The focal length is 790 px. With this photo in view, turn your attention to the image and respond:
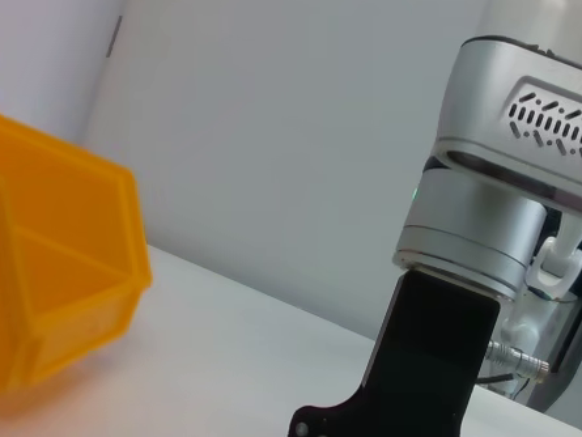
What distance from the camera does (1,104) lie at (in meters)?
0.70

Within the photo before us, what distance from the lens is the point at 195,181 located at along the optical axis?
2.793 feet

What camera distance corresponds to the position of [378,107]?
803mm

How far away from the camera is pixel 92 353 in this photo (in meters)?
0.52

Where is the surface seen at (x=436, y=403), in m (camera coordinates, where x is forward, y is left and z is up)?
(0.320, -0.059, -0.076)

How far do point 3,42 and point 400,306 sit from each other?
0.47 metres

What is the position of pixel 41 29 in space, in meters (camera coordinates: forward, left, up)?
(0.715, 0.216, 0.163)

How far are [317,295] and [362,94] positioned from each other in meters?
0.21

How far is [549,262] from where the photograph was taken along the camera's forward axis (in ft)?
5.98

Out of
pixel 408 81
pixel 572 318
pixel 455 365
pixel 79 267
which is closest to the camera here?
pixel 455 365

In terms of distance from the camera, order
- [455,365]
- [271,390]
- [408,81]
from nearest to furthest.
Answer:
[455,365], [271,390], [408,81]

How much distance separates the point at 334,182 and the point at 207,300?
0.19m

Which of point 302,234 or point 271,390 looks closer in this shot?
point 271,390

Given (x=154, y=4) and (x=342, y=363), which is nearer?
(x=342, y=363)

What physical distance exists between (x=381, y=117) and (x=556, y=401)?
1442 mm

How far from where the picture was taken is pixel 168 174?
85.7 centimetres

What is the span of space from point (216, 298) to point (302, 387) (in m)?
0.17

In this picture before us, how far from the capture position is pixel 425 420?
1.044ft

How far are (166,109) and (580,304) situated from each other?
144.7 cm

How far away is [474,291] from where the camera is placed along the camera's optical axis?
1.075 ft

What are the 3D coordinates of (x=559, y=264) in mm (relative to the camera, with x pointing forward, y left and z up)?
(1817, -619, -107)

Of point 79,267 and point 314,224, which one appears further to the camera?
point 314,224

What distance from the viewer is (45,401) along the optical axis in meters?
0.44
